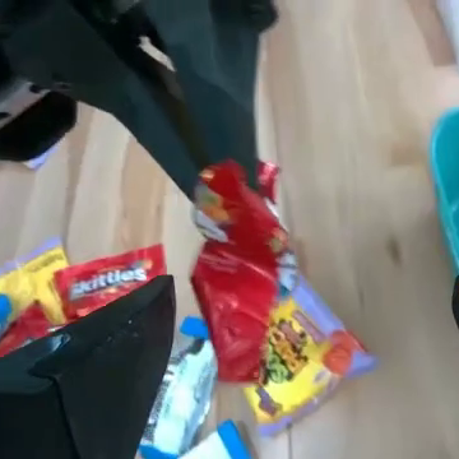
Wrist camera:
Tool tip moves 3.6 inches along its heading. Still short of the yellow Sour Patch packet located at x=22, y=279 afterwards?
yes
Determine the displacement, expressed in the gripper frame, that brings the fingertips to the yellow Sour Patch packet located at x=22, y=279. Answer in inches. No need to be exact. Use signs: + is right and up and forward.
[-9, -4, 7]
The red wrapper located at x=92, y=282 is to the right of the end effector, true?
no
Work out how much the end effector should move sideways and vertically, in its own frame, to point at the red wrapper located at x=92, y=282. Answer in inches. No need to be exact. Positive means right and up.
[-6, -3]
